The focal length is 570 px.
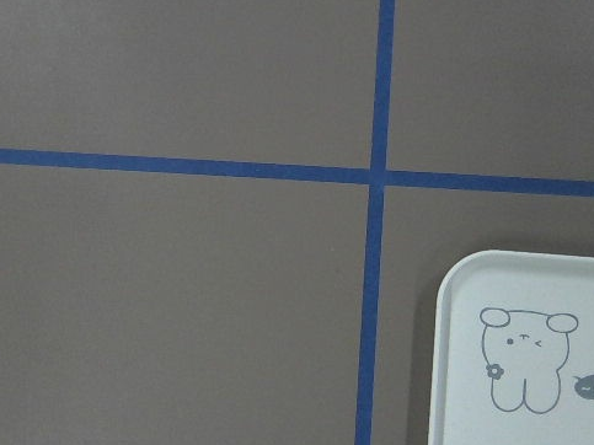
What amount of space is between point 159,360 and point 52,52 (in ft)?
0.719

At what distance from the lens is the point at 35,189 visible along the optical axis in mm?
381

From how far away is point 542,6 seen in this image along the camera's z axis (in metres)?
0.374

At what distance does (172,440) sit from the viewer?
36.2cm

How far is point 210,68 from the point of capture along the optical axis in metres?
0.382

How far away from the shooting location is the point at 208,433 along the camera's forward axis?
1.185 feet

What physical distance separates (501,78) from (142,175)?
24.2 centimetres

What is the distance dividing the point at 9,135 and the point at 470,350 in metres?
0.333

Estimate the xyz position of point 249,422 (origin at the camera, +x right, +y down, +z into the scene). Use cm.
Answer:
(-3.0, 12.7, 36.1)

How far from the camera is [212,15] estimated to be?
15.15 inches

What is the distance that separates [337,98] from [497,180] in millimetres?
115

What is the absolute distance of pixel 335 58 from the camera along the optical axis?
37.8 centimetres

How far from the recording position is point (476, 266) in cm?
35.8

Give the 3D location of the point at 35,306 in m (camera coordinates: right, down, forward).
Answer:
(-0.172, 0.055, 0.374)

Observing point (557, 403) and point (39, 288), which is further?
point (39, 288)

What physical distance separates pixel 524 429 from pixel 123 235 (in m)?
0.282

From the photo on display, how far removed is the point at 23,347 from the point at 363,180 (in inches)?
9.72

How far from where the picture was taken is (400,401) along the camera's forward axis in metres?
0.357

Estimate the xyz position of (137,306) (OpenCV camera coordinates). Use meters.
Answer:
(-0.104, 0.055, 0.371)

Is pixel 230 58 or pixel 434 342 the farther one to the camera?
pixel 230 58

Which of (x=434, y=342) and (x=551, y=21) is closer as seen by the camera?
(x=434, y=342)
